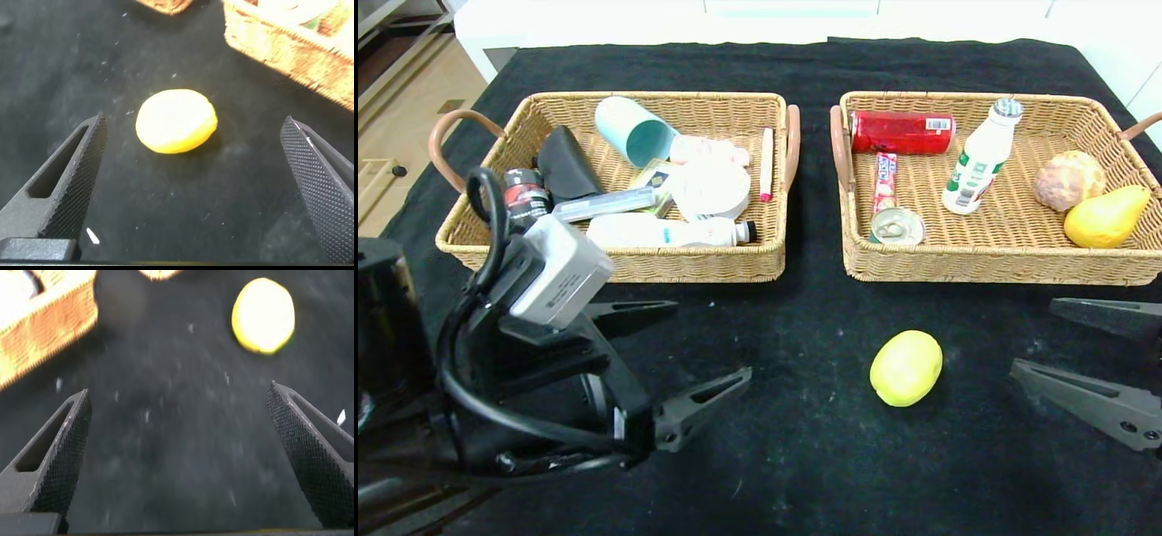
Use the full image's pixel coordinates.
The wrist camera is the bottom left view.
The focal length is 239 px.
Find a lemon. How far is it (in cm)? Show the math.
Location: (263, 315)
Opposite edges: (248, 349), (279, 285)
Apparent size = √((279 - 248)² + (349 - 285)²) = 71 px
True size ≈ 8.0 cm
Distance from the camera = focal length × true size / apparent size = 239 × 8.0 / 71 = 26.9 cm
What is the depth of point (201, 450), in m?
0.235
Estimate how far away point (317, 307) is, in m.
0.341
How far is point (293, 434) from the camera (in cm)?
9.6
